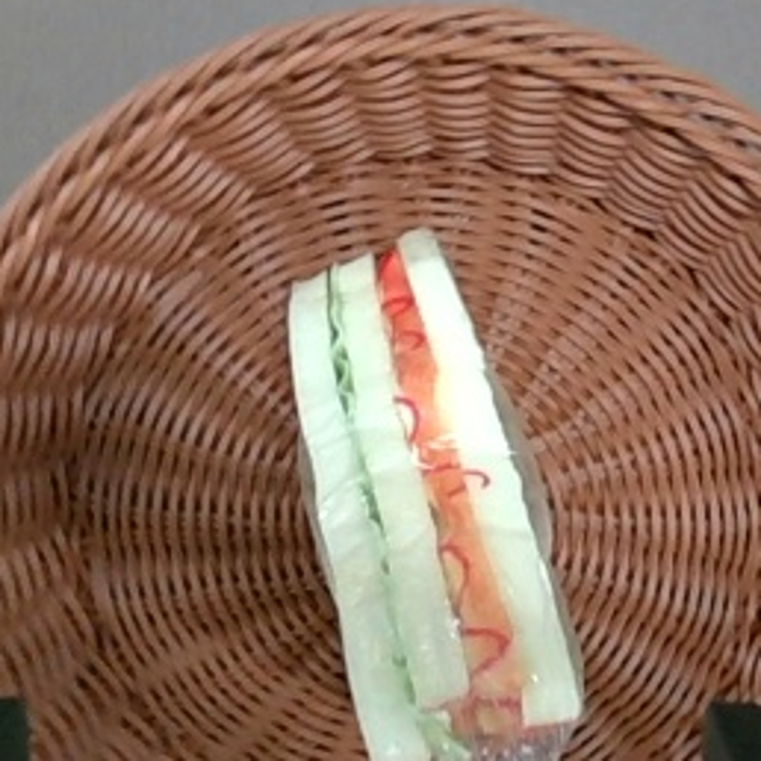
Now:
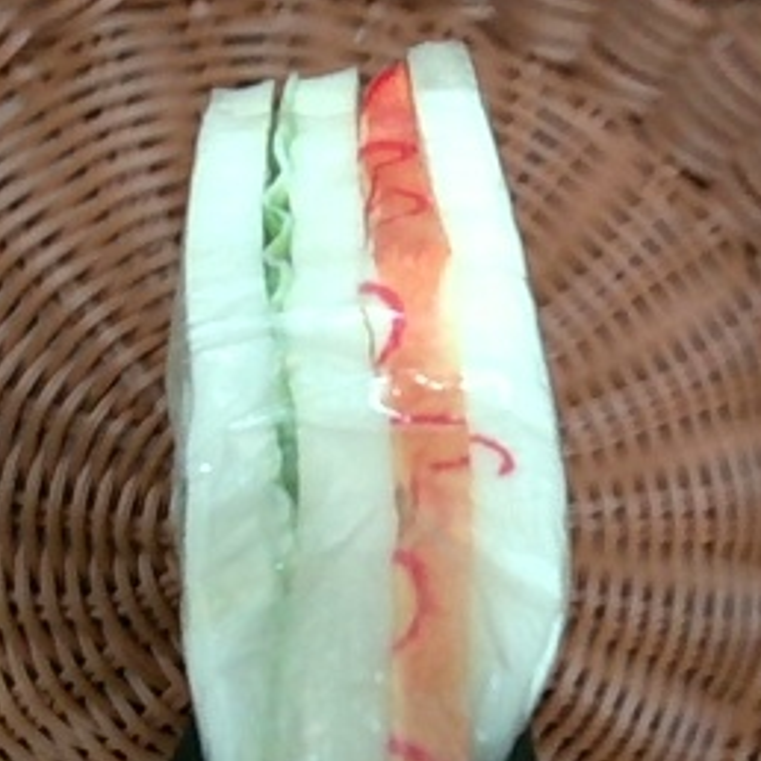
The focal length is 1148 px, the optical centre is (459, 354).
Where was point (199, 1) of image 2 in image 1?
[299, 184]
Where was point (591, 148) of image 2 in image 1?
[571, 226]
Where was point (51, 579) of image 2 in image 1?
[277, 571]
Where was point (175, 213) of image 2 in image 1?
hidden
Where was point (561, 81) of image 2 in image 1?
[543, 185]
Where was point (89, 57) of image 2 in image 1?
[237, 234]
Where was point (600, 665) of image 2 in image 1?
[641, 564]
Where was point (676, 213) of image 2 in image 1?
[636, 257]
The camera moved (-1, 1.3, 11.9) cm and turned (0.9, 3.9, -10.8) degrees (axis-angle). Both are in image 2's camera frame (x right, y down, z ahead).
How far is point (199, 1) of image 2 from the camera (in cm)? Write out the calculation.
Match in image 1: (299, 184)
Lens distortion: small
With the camera's turn undone = (299, 184) rotated by (-0.9, -3.9, 10.8) degrees = (253, 166)
Disparity in y = 166 − 1 = 165 px
Pixels from centre = 166 − 354 = -188 px
Depth = (focal length × move down − pixels from centre × move ahead) ÷ disparity = (1148 × 1.3 − (-188) × 11.9) ÷ 165 = (1492.4 − (-2237.2)) ÷ 165 = 3729.6 ÷ 165 = 22.6 cm
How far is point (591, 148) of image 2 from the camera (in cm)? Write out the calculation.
Match in image 1: (571, 226)
Lens distortion: small
With the camera's turn undone = (571, 226) rotated by (-0.9, -3.9, 10.8) degrees = (513, 260)
Disparity in y = 260 − 148 = 112 px
Pixels from centre = 260 − 354 = -94 px
Depth = (focal length × move down − pixels from centre × move ahead) ÷ disparity = (1148 × 1.3 − (-94) × 11.9) ÷ 112 = (1492.4 − (-1118.6)) ÷ 112 = 2611 ÷ 112 = 23.3 cm
